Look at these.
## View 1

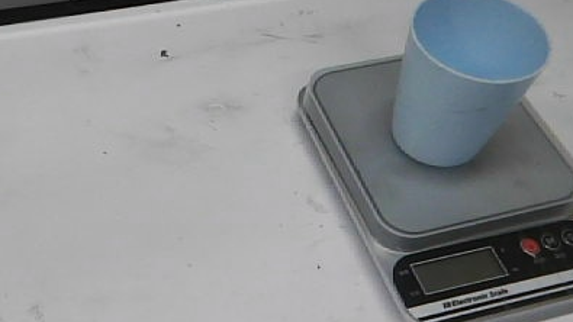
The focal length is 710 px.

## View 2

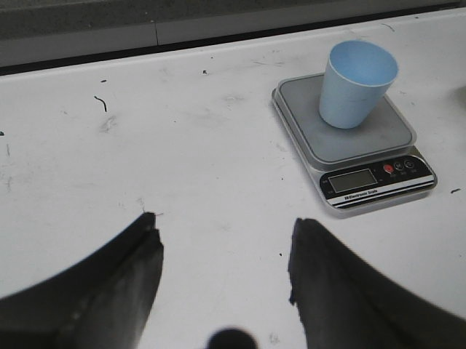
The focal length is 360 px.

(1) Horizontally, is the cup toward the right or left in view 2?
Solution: right
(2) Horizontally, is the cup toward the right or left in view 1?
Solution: right
